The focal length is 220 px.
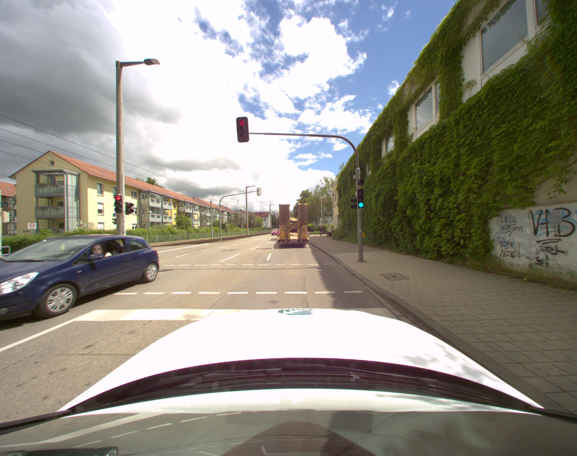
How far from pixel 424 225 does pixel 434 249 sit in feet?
3.55

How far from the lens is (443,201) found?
8.10 m

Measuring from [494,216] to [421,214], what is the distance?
2.67m

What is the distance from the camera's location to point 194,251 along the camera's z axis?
16.0 metres

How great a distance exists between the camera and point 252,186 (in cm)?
4103

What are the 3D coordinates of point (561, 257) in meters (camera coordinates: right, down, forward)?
(5.72, 0.64, 4.58)

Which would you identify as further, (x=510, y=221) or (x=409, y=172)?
(x=409, y=172)

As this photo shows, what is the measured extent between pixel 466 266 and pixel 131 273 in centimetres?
968

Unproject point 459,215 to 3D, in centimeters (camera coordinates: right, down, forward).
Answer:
(535, -35, 692)

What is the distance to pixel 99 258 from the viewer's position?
488 cm

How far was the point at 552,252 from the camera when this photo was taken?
15.7 ft

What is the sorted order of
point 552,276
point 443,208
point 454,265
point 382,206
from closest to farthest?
point 552,276
point 454,265
point 443,208
point 382,206

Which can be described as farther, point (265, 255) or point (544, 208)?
point (265, 255)

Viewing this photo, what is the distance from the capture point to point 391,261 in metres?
8.51

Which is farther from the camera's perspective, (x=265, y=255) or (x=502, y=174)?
(x=265, y=255)

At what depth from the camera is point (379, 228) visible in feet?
43.8

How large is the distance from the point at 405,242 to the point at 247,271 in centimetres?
761

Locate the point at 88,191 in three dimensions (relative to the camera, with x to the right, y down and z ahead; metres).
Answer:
(-25.87, -4.40, 27.37)

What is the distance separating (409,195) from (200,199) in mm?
68738

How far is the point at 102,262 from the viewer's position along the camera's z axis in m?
4.90

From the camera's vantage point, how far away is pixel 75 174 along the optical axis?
27192mm

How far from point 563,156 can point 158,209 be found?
4661 cm

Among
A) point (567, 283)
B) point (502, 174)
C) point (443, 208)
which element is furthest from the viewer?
point (443, 208)
